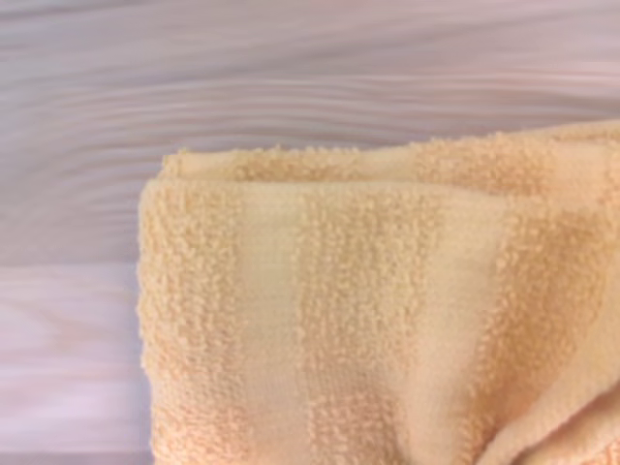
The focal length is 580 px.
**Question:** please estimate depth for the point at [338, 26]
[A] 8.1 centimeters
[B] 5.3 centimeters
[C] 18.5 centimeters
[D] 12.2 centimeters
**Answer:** C

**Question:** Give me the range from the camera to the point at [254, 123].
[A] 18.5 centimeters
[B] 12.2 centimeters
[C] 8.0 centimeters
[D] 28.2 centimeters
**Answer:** A

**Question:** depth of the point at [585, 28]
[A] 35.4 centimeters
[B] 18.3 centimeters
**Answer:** B

